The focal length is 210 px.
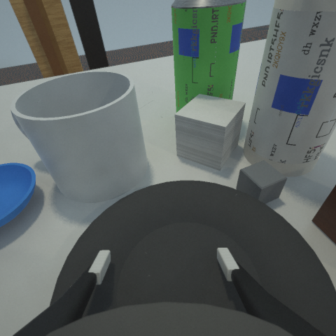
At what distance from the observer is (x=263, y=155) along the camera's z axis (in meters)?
0.185

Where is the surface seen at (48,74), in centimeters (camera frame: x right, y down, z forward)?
(-114.7, -89.6, 202.1)

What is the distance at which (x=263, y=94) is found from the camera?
162 mm

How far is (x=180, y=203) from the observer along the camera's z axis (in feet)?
0.524

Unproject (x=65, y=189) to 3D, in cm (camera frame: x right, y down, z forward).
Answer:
(-8.5, 1.8, 17.5)

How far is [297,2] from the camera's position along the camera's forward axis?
0.119 m

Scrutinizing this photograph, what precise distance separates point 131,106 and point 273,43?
10.5 cm

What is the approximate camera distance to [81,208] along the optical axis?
0.176 metres

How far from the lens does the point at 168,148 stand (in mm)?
229

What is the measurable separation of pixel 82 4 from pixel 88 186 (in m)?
2.521

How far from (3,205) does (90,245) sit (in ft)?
0.330

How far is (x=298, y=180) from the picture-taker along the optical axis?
183 mm

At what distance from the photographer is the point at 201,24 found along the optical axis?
0.176 m

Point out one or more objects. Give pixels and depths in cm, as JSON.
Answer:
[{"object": "plate", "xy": [183, 256], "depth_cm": 13.6}, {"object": "bottle", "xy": [310, 77], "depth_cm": 13.3}, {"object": "cube", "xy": [261, 181], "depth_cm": 15.3}, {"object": "mug", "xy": [88, 140], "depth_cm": 14.0}, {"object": "can", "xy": [205, 48], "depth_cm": 18.7}]

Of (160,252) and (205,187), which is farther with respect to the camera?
(205,187)

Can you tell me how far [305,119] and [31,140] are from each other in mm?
191

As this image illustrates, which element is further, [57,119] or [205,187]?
[205,187]
